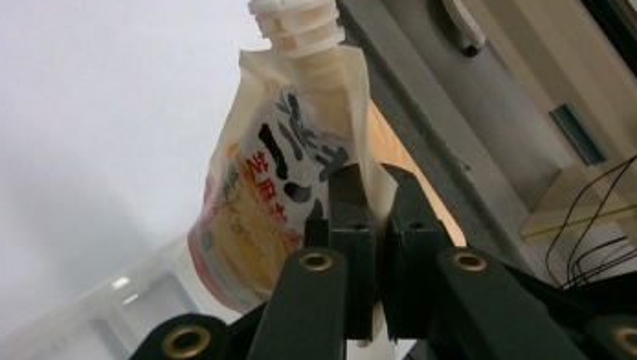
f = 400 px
Find the real distance, not the image one, between the spot at (x=46, y=96) and the spot at (x=171, y=248).
14.2 cm.

is the camera less than 160 cm away from the spot at (x=590, y=98)
Write 1 for yes and 0 for no.
1

So how far is the spot at (x=158, y=111) from the spot at (x=235, y=83)?
7.8 cm.

The spot at (x=547, y=254) and the spot at (x=158, y=111): which is further from the camera?
The spot at (x=547, y=254).

what depth is the spot at (x=171, y=248) at
29.5 cm.

